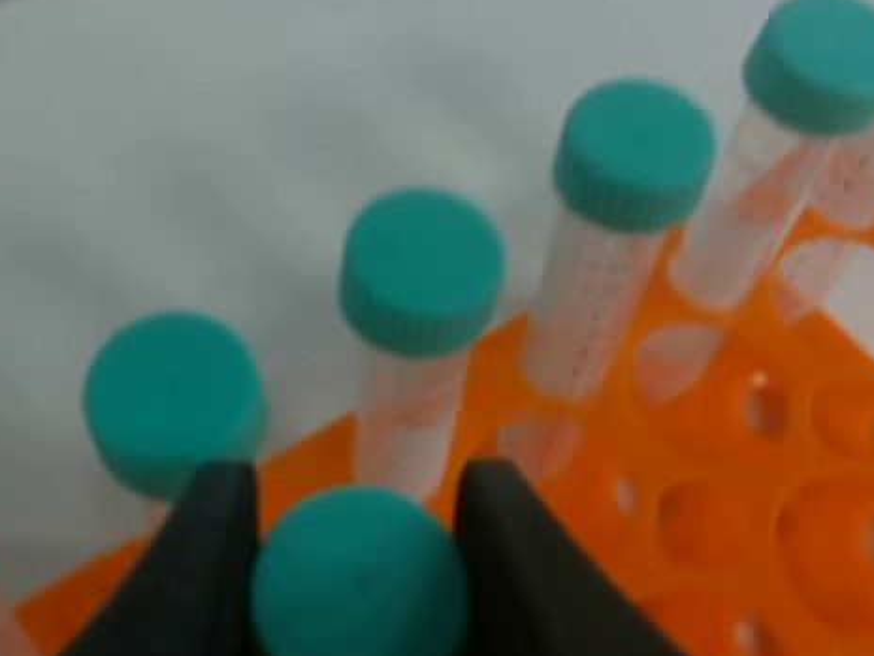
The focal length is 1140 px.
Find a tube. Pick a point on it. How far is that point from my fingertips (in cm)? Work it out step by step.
Where the fingertips would meet: at (358, 545), depth ≈ 12.4 cm
Tube: at (360, 598), depth ≈ 10.3 cm
Forward = object depth - fingertip depth = 10.3 - 12.4 = -2.1 cm
Right of the fingertips ≈ 0.0 cm
Down from the fingertips ≈ 0.0 cm
Straight-line distance = √(forward² + right² + down²) = √((-2.1)² + 0.0² + 0.0²) = 2.1 cm
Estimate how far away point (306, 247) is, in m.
0.288
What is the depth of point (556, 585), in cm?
9.3
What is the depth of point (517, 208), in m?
0.296
